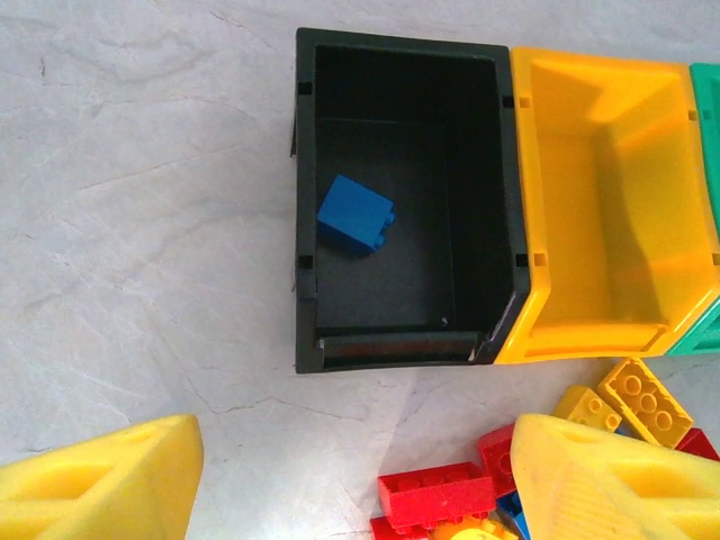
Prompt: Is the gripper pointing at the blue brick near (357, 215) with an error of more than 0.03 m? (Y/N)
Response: N

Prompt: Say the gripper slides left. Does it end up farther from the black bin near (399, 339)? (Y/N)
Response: Y

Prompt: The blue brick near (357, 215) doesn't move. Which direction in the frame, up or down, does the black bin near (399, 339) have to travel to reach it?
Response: up

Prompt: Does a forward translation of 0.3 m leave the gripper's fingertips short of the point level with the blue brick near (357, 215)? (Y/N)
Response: N

